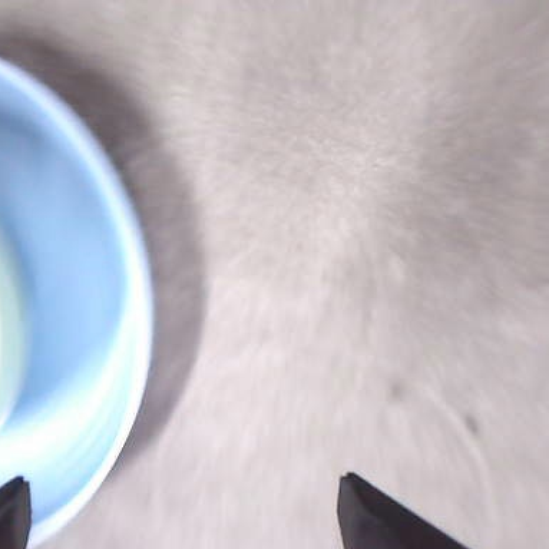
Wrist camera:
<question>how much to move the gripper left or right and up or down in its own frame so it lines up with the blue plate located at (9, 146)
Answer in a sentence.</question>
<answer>Shift 0.067 m to the left and 0.052 m up.</answer>
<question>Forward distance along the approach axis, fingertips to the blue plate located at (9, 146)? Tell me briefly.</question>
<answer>0.156 m or so.</answer>
